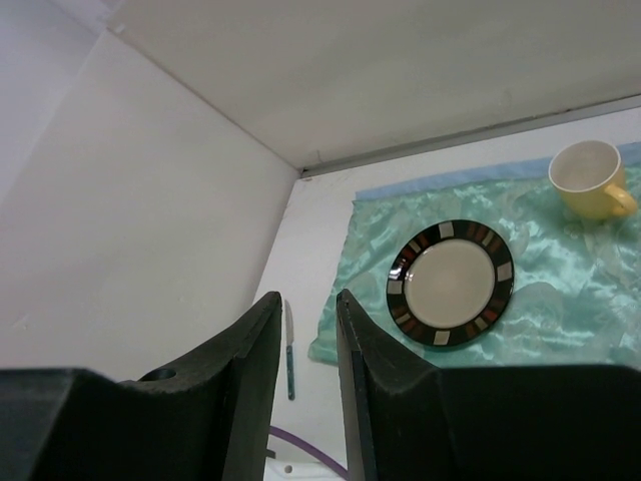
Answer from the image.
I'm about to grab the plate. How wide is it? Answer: around 219mm
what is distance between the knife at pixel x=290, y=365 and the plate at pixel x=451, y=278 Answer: around 382mm
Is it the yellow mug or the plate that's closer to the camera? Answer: the yellow mug
